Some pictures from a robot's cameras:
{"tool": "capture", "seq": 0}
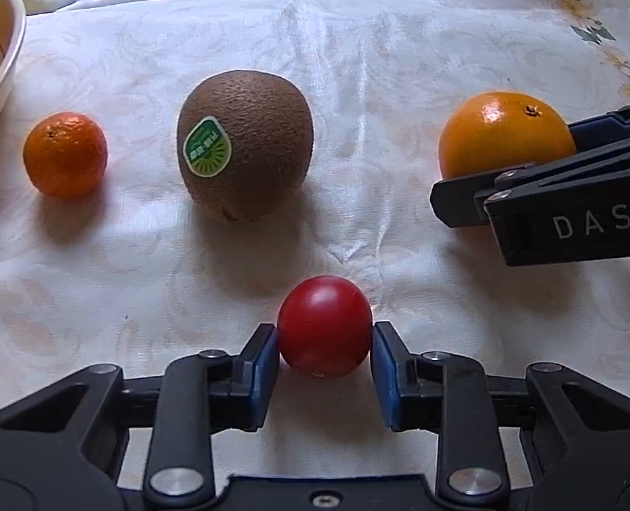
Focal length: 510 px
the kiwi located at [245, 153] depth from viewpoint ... 16.5 centimetres
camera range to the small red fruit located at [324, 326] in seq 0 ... 13.7 centimetres
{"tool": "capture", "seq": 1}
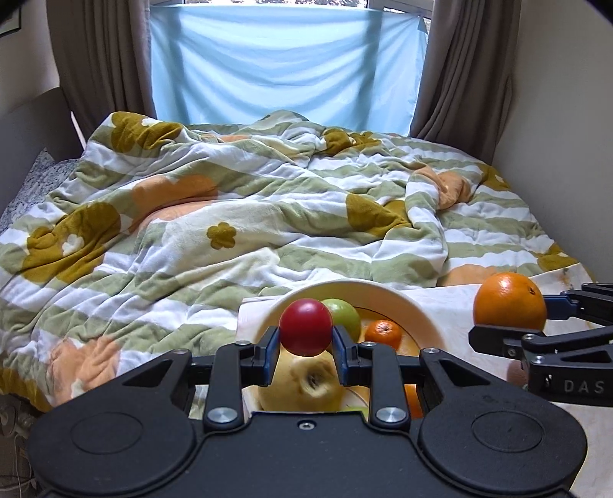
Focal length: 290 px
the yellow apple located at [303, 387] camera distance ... 18.7 centimetres
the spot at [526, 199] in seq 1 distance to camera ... 95.4 centimetres
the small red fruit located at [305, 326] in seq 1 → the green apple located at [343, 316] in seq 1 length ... 11.2 centimetres
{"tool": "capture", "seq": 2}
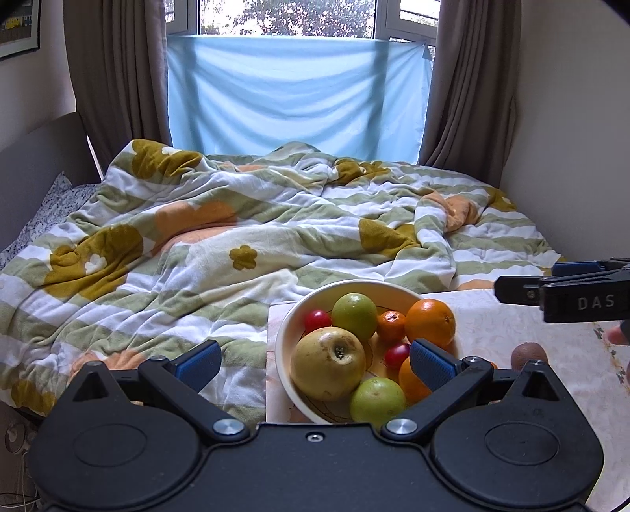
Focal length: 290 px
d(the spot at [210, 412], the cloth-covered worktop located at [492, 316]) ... 40.0 centimetres
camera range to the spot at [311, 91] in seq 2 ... 118.9 centimetres
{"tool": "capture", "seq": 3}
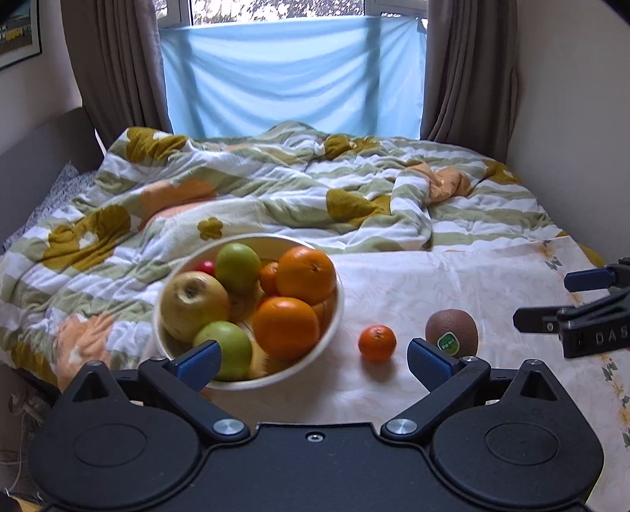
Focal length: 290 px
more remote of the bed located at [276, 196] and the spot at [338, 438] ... the bed located at [276, 196]
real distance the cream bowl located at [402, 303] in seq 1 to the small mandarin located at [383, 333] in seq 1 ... 4.9 centimetres
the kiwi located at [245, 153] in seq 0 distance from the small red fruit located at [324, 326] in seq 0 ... 6.5 centimetres
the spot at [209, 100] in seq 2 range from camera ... 116.0 centimetres
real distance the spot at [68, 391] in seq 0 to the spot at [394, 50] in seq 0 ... 22.9 centimetres
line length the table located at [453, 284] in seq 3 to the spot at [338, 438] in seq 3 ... 31.2 centimetres
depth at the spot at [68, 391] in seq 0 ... 8.9 centimetres
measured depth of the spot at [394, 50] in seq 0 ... 25.0 centimetres
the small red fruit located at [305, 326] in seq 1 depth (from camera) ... 13.5 centimetres
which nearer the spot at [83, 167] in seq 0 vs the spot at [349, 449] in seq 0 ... the spot at [349, 449] in seq 0
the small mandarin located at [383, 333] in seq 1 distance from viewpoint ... 25.1 centimetres
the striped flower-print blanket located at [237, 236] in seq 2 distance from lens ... 68.8 centimetres
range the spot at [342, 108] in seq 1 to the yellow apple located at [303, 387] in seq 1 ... 137.2 centimetres
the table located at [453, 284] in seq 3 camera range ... 32.5 centimetres
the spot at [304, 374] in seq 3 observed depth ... 25.5 centimetres
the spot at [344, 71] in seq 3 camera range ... 114.2 centimetres
